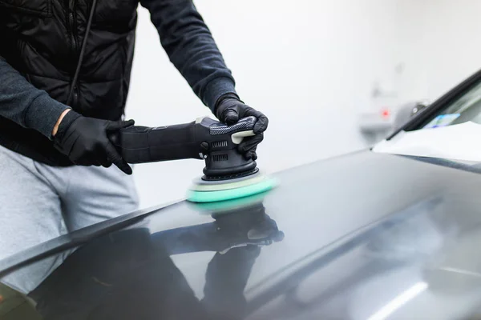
Any idea how wide the black machine housing @ [191, 146] is (inches)? 4.0 inches
Any idea how wide the black glove @ [90, 141] is (inches)? 3.5 inches
Next: overall length of the green polishing pad @ [231, 192]. [inches] 6.6 inches
